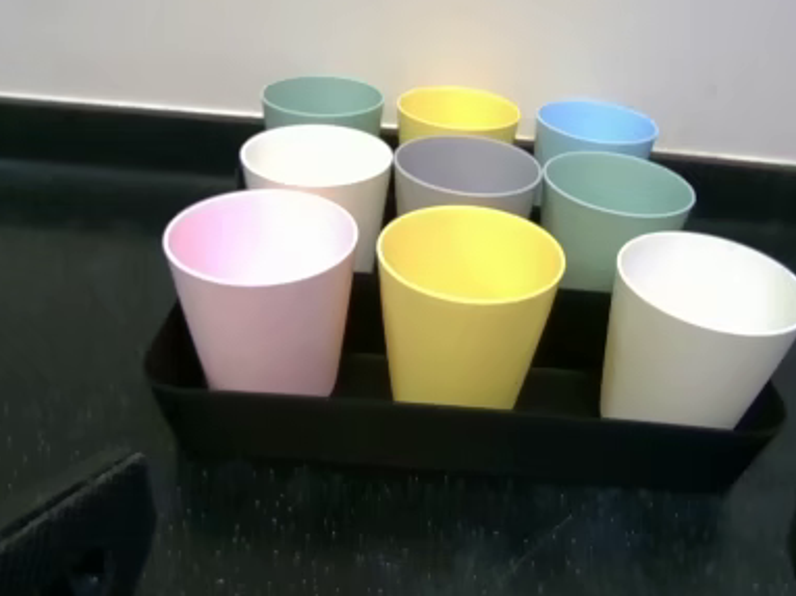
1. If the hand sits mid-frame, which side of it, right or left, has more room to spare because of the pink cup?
right
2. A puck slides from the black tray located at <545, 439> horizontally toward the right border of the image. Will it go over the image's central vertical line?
no
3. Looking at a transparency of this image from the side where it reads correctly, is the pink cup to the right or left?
left
